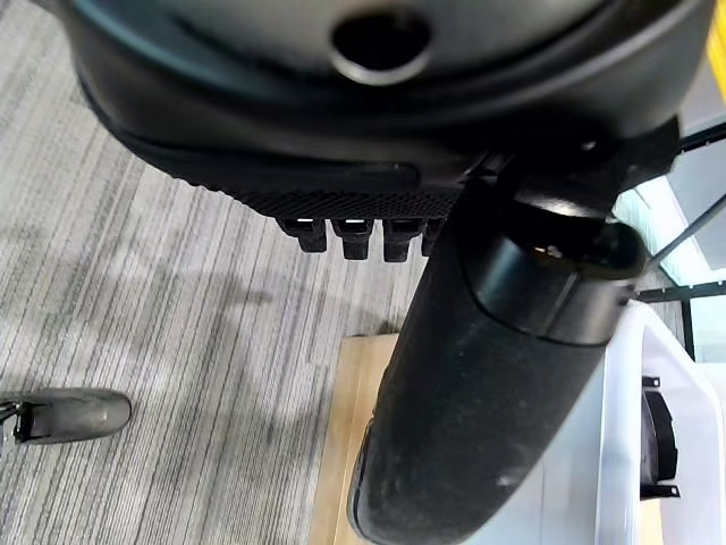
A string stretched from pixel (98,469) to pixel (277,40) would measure 62.7 centimetres.
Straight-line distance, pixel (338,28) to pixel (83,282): 59.8 centimetres.
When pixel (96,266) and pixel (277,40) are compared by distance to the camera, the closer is pixel (277,40).
